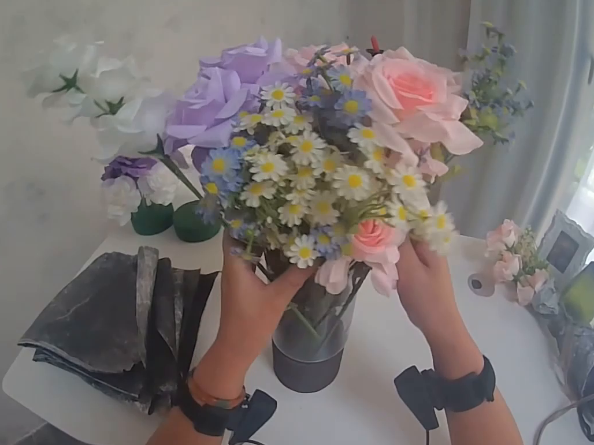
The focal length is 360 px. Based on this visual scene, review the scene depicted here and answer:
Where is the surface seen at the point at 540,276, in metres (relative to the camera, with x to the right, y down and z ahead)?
(0.446, 0.076, 0.526)

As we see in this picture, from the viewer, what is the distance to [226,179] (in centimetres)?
21.6

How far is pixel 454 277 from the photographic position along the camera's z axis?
0.609m

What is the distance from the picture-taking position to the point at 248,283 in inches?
11.59

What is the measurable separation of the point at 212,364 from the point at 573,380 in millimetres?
560

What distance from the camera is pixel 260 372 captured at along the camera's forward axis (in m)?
0.470

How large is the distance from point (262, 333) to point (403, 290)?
0.418 feet

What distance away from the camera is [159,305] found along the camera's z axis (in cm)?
49.6

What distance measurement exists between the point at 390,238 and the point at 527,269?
19.18 inches

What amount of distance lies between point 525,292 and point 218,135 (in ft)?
1.902

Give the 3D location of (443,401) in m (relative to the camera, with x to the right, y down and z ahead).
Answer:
(0.147, 0.163, 0.288)

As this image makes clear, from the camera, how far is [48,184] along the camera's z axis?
69.2 centimetres

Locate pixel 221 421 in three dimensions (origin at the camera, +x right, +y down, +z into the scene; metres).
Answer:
(-0.070, 0.194, 0.301)

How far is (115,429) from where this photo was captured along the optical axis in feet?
1.218

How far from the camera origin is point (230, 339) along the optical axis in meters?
0.298

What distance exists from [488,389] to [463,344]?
54mm

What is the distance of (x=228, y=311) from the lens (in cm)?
29.9

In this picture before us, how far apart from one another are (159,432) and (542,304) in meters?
0.619
